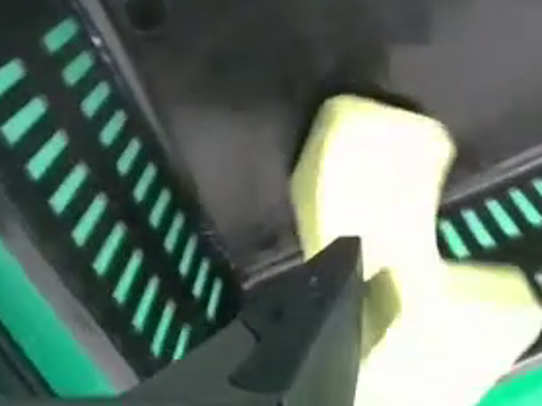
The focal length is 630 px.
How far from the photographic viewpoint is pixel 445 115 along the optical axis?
16.1cm

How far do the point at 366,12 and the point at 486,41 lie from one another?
1.29 inches

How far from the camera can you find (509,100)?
0.160m

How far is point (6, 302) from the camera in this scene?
0.607ft

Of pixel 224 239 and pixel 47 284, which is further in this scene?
pixel 224 239

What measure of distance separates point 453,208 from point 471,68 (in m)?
0.039

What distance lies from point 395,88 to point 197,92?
1.93 inches

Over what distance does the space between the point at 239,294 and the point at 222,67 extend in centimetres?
6.5

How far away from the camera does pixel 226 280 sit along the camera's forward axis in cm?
17.8

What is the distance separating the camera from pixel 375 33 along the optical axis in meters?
0.151

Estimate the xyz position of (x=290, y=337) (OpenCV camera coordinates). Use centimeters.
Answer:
(0.2, 1.4, 7.0)

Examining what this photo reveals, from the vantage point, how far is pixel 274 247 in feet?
0.585

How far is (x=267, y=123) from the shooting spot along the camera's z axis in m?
0.161

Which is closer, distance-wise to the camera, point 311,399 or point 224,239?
point 311,399

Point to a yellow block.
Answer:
(397, 257)

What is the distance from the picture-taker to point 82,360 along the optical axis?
0.646ft

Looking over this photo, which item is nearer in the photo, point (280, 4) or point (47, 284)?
point (47, 284)

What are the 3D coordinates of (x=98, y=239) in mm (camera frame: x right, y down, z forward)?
(-32, 7, 130)
